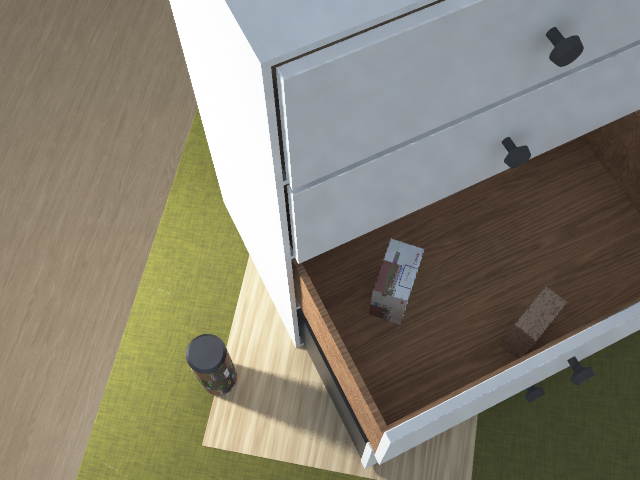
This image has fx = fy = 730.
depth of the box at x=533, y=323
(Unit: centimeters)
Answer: Approx. 82.6 centimeters.
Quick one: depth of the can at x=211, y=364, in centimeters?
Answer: Approx. 93.2 centimeters.
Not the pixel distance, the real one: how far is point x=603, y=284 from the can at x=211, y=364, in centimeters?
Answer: Approx. 51.4 centimeters.
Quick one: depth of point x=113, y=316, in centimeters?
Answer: Approx. 196.3 centimeters.
